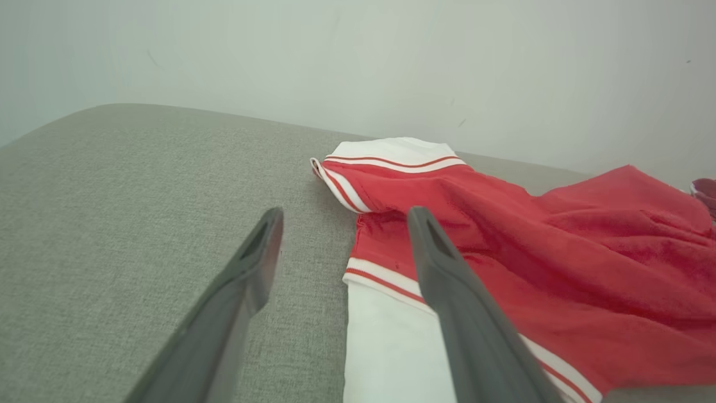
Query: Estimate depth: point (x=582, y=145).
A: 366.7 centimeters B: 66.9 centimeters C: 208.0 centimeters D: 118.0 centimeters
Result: B: 66.9 centimeters
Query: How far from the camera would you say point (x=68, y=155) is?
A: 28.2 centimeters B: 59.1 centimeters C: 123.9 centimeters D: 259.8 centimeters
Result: A: 28.2 centimeters
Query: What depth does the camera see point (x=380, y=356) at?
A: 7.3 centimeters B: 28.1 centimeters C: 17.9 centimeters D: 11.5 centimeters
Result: C: 17.9 centimeters
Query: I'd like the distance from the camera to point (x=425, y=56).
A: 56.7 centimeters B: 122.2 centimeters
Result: A: 56.7 centimeters
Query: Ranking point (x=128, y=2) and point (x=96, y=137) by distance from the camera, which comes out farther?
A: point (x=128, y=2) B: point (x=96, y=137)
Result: A: point (x=128, y=2)
